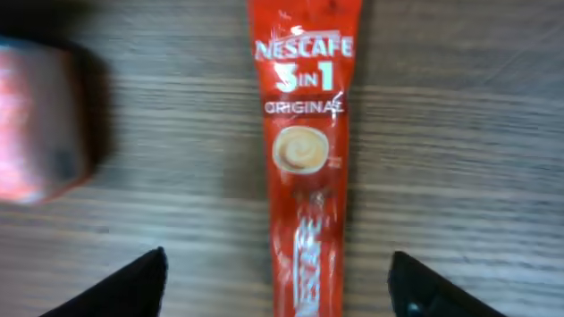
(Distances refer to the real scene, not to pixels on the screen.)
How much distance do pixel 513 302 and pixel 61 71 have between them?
7.44 inches

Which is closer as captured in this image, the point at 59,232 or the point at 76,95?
the point at 76,95

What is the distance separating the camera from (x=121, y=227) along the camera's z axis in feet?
0.415

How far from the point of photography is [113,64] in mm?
106

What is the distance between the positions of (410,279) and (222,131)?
0.078 m

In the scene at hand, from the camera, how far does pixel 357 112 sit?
10.0cm

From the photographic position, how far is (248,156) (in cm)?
11.0

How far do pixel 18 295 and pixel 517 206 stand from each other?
0.755 feet

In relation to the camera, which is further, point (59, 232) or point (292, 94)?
point (59, 232)

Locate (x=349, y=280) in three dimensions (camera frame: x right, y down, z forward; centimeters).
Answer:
(2.8, 5.1, 12.0)

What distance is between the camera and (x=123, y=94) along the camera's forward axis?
0.357 ft

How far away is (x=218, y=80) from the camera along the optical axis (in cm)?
10.3

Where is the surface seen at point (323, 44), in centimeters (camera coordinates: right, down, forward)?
(1.2, -3.4, 8.6)

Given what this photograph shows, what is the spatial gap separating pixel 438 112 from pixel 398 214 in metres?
0.039

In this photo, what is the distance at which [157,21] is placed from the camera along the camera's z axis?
0.328ft

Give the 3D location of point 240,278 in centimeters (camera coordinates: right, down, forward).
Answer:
(-1.8, 5.2, 12.6)

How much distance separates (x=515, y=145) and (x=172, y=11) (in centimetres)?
12.4

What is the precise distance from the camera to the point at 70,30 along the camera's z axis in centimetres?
10.5

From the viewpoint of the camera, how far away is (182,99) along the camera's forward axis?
107mm

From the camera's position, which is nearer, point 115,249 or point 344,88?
point 344,88

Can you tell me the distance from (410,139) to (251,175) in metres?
0.059
